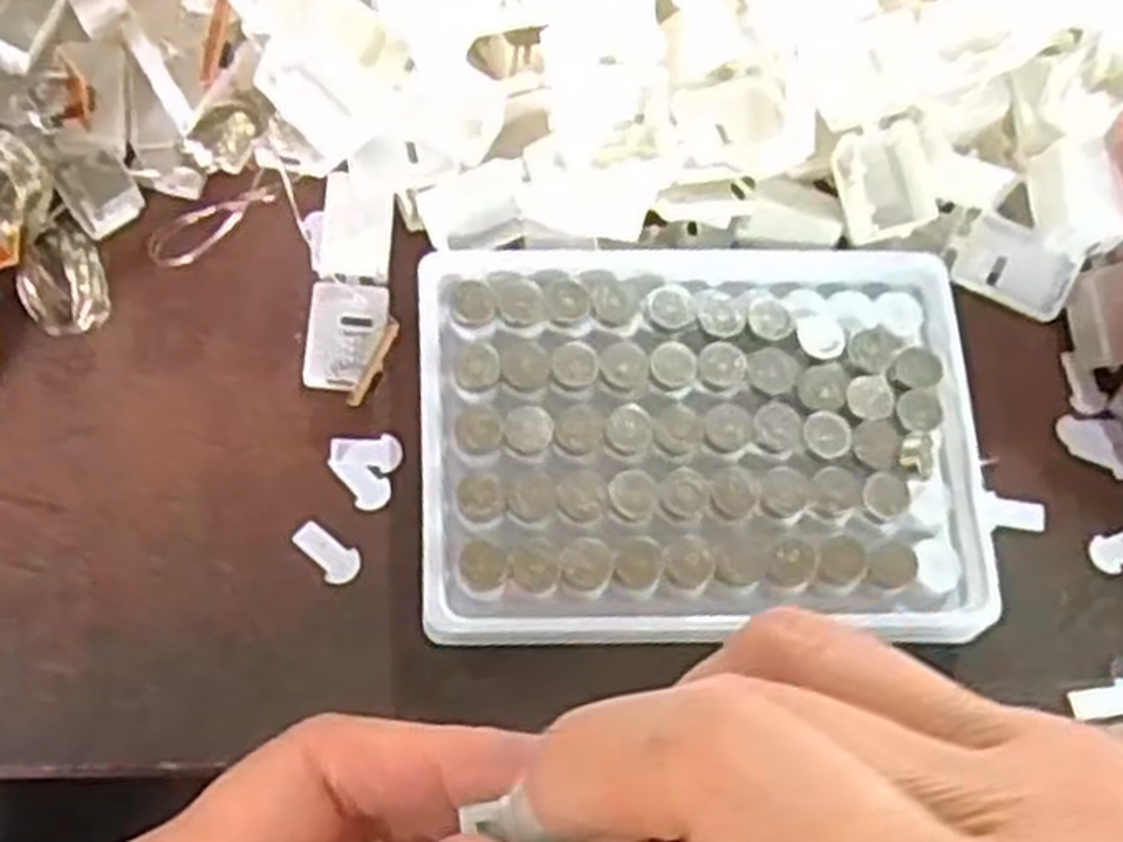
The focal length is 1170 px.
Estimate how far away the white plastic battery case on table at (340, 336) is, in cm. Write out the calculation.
Endpoints: (345, 282), (345, 392)
True size ≈ 2.8 cm
Size in the image = 392 - 282 = 110 px
Depth = focal length · true size / size in the image = 1170 · 2.8 / 110 = 29.8 cm
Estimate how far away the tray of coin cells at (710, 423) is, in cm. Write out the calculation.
Endpoints: (421, 445), (980, 449)
True size ≈ 13.3 cm
Size in the image = √((980 - 421)² + (449 - 445)²) = 559 px
Depth = focal length · true size / size in the image = 1170 · 13.3 / 559 = 27.8 cm
